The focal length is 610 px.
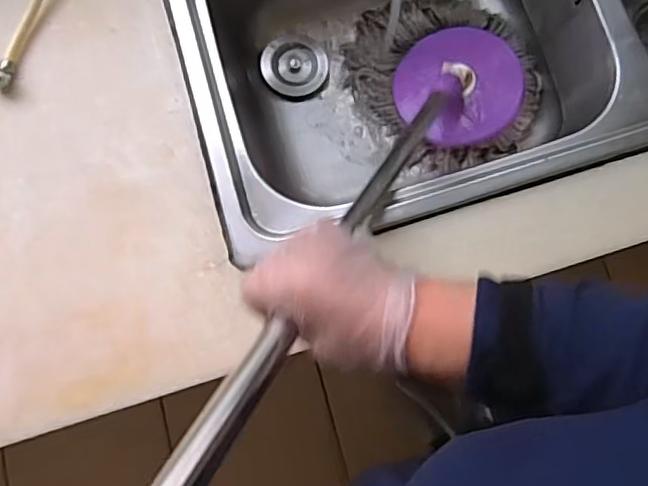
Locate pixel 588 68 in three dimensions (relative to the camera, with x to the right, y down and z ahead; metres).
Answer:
(0.296, -0.195, 0.644)

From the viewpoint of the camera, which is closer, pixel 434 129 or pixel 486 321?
pixel 486 321

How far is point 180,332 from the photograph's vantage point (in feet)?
1.873

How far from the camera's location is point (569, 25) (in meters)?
0.655

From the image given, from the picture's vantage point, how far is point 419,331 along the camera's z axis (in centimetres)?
39.3

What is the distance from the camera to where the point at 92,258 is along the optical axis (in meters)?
0.592

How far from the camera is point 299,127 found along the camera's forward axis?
2.552 ft

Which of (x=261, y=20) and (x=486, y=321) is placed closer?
(x=486, y=321)

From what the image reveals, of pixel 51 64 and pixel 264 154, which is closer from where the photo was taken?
pixel 51 64

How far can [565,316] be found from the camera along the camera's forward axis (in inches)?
14.32

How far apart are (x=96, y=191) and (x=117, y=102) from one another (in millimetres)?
91

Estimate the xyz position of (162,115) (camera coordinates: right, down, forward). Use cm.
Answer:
(-15.7, -12.7, 59.9)

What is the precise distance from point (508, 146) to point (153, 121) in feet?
1.384

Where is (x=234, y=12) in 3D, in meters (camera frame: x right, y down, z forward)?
(-0.110, -0.287, 0.737)

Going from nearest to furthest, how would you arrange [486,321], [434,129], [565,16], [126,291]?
[486,321] → [126,291] → [565,16] → [434,129]

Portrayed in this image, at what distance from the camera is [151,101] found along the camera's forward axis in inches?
23.75

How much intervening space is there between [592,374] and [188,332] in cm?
35.0

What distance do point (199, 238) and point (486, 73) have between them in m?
0.407

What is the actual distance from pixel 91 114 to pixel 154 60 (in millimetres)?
81

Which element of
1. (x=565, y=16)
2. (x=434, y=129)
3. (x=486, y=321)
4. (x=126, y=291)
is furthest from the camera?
(x=434, y=129)

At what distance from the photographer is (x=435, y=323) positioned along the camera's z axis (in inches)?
15.40

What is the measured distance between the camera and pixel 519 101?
2.348 feet

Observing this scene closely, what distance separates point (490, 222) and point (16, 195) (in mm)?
449
